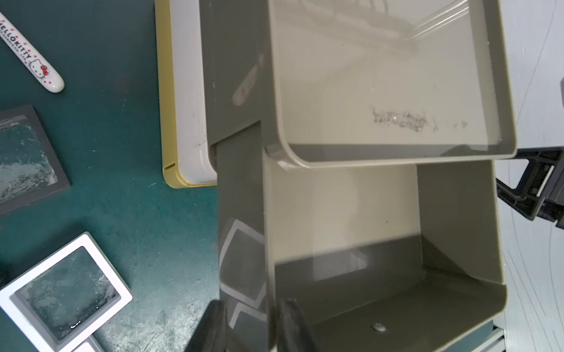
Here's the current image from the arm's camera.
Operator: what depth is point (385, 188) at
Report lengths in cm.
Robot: 20.8cm.
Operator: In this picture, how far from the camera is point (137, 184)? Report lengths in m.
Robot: 0.243m.
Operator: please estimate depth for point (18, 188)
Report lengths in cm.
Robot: 19.0cm.
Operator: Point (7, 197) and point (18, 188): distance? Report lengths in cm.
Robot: 0.9cm.
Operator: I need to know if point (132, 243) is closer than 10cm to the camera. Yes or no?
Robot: No.
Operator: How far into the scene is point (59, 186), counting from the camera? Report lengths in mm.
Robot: 198mm.
